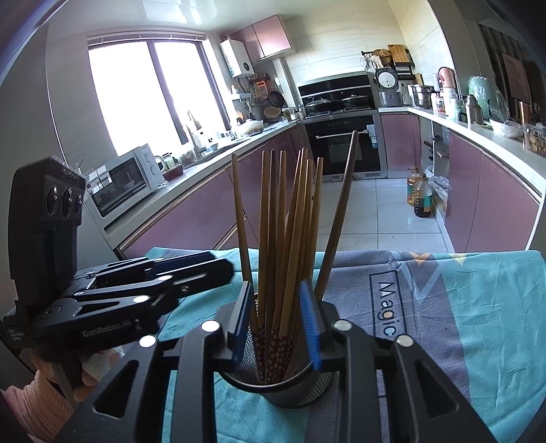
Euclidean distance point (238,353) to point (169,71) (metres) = 2.200
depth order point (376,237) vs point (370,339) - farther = point (376,237)
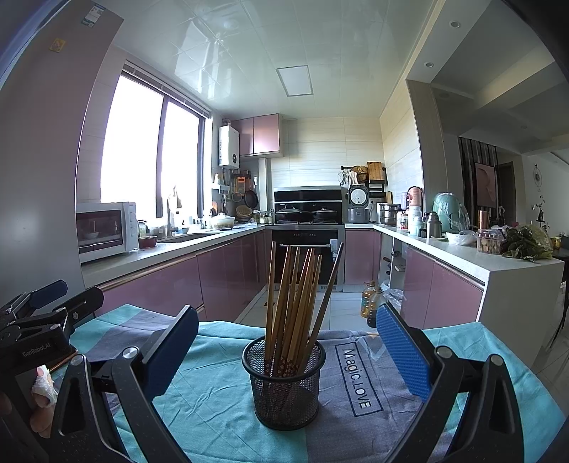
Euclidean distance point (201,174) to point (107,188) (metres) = 1.302
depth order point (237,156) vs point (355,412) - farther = point (237,156)
